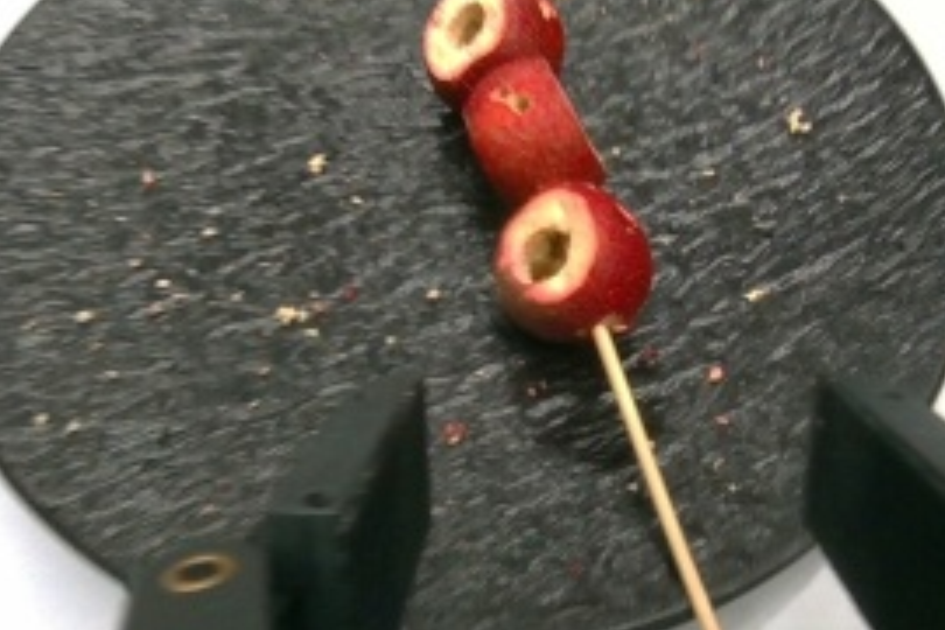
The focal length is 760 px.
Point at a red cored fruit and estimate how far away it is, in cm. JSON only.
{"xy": [572, 260], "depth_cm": 13.8}
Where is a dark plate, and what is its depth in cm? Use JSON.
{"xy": [138, 222], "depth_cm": 15.6}
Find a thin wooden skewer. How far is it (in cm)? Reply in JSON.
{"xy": [694, 589], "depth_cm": 12.0}
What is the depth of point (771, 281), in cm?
15.7
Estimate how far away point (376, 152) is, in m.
0.172
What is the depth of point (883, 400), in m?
0.090
